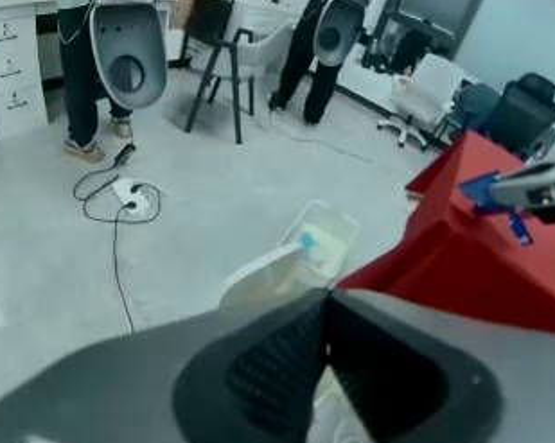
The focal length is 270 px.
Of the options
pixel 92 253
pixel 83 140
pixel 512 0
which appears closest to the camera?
pixel 92 253

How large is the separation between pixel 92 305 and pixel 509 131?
8.988ft

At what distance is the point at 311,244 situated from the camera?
125.0 centimetres

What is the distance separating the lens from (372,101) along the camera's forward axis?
2.689m

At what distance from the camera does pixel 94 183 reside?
47.70 inches

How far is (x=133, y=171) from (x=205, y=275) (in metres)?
0.683

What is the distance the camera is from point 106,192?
1202mm

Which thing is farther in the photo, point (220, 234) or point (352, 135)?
point (352, 135)

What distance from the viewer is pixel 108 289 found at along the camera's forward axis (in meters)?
0.946

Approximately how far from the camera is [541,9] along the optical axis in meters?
1.310

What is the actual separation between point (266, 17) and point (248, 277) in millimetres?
2286

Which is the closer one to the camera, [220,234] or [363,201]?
[220,234]

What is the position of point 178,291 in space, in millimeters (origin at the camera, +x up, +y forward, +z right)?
(-266, 1019, -366)

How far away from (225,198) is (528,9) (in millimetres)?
3269

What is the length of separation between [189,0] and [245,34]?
93.5 centimetres

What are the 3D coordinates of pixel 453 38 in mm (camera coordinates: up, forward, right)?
(1860, 2009, 1826)

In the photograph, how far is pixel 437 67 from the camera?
2010 mm

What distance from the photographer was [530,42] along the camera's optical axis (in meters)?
1.554

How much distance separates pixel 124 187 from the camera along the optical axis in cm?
121.1

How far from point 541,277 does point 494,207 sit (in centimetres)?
14.4

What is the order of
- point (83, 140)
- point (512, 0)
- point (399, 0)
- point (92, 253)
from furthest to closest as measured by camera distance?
point (399, 0)
point (512, 0)
point (83, 140)
point (92, 253)

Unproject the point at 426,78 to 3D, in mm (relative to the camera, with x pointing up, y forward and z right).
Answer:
(1351, 2095, 1432)

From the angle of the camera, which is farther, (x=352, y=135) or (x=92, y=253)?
(x=352, y=135)
